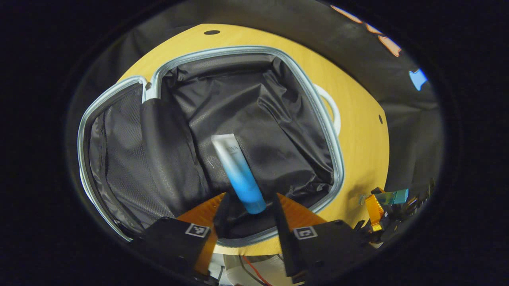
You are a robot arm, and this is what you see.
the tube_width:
3 cm
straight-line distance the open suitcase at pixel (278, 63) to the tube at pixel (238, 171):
22 cm
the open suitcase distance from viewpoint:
19 cm
